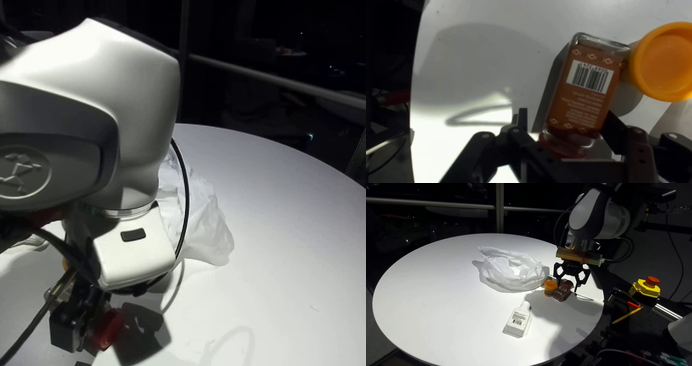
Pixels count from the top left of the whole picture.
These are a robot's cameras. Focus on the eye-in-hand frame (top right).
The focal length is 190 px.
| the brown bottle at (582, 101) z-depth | 13.7cm |
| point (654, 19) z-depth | 16.5cm |
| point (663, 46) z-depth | 12.7cm |
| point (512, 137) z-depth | 11.5cm |
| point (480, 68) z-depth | 18.2cm |
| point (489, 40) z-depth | 17.7cm |
